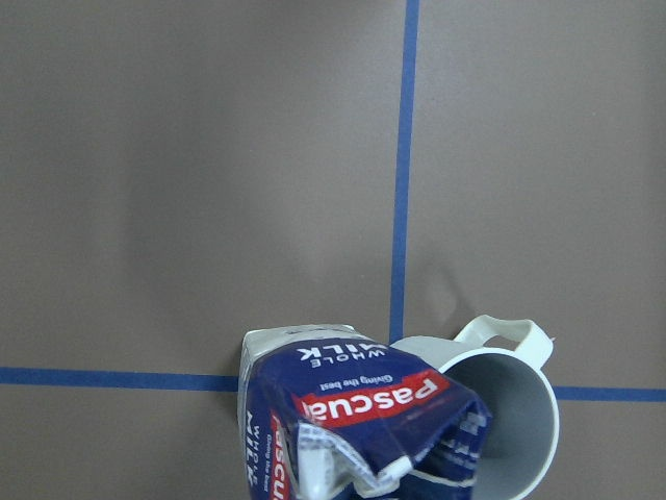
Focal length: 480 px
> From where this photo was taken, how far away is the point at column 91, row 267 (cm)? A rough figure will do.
about 31 centimeters
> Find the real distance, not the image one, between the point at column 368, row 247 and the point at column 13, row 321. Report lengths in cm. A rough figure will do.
about 23 centimeters
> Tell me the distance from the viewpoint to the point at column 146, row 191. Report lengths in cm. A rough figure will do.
about 32 centimeters
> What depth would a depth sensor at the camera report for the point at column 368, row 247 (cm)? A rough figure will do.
about 34 centimeters
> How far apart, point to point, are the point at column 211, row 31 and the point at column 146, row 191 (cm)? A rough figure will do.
about 12 centimeters
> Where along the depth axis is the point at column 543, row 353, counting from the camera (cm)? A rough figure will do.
about 27 centimeters
